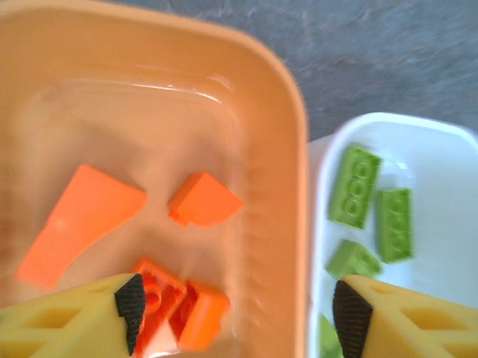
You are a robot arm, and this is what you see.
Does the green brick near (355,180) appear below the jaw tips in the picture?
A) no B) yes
A
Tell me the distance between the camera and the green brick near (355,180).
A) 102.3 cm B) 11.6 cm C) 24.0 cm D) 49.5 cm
C
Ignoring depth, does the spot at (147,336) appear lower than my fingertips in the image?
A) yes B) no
A
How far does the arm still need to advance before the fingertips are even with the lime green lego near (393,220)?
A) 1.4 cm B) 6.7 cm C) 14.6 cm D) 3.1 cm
C
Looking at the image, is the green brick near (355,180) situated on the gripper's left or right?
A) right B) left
A
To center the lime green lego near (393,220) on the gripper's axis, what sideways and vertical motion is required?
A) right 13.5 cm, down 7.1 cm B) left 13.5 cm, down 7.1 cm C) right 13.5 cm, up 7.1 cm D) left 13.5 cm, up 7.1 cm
A
